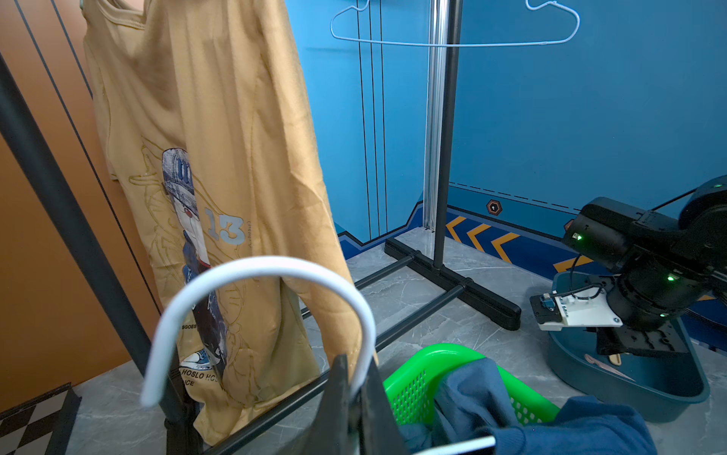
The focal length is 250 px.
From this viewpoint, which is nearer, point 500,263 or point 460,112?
point 500,263

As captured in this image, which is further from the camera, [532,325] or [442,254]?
[442,254]

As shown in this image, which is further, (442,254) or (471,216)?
(471,216)

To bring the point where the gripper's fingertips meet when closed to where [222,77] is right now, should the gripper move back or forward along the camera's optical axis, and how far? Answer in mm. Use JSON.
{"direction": "forward", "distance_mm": 87}

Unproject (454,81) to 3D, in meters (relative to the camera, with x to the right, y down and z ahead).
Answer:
(0.186, -0.249, 0.477)

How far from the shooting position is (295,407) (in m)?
0.379

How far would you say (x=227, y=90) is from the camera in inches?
7.21

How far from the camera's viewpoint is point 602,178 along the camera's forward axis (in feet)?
1.803

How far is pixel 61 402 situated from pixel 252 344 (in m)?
0.383

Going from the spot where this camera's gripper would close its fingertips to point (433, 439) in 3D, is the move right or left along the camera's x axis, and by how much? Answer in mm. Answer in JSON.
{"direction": "right", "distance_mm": 91}

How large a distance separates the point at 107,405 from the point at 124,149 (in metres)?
0.397

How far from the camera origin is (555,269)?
2.210 feet

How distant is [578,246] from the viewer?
34.0cm

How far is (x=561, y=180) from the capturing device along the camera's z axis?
2.002 feet

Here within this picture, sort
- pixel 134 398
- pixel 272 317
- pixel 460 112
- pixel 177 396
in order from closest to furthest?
pixel 272 317, pixel 177 396, pixel 134 398, pixel 460 112

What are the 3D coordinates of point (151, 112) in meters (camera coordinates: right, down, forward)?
(-0.230, -0.117, 0.286)

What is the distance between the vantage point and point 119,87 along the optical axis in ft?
1.050

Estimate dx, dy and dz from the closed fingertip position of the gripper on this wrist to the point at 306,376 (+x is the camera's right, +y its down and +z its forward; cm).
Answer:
(-7.3, 16.3, 28.3)

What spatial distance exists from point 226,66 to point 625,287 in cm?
48.7

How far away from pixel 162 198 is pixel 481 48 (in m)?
0.796

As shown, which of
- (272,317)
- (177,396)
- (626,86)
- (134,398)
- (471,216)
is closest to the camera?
(272,317)

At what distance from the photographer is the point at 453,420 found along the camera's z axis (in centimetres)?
29.2

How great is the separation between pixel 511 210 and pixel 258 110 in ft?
2.489

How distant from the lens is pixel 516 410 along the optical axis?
0.302 metres

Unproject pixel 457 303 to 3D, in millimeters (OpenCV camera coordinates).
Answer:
(229, 169, 572)

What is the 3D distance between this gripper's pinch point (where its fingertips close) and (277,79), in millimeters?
129

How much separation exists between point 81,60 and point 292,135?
48.0cm
